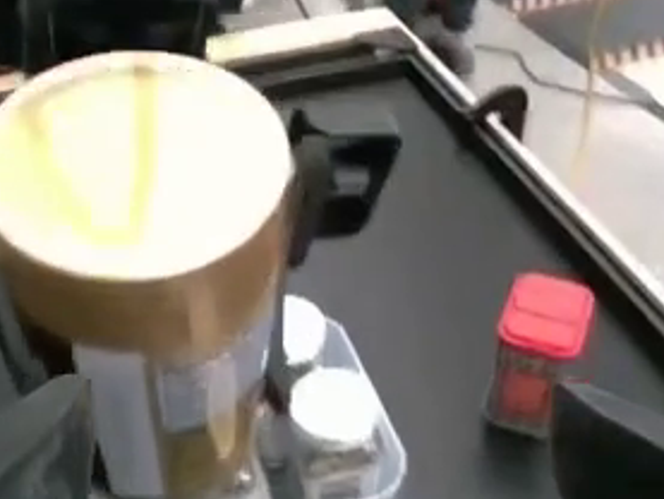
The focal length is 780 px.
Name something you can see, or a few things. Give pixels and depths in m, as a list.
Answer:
- tan lid (130, 147): 0.140 m
- lone red box (540, 344): 0.469 m

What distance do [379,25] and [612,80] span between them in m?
1.909

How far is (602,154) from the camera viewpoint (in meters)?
2.360

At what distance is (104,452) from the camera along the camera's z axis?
0.556 ft

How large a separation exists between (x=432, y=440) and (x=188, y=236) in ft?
1.366

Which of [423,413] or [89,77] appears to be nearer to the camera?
[89,77]

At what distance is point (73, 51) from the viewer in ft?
0.697

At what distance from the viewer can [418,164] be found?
76.7cm

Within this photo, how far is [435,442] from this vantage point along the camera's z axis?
51.4cm

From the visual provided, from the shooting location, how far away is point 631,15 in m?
3.077

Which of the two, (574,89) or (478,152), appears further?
(574,89)

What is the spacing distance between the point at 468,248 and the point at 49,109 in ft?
1.811

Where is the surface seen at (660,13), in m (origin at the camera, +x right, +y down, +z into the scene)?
(1.225, -0.888, 3.087)

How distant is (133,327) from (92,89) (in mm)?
48

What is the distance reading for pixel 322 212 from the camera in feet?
0.934

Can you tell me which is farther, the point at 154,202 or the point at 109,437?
the point at 109,437

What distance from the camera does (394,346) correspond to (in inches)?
22.83

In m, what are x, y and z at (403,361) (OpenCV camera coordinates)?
(0.050, 0.081, 0.569)
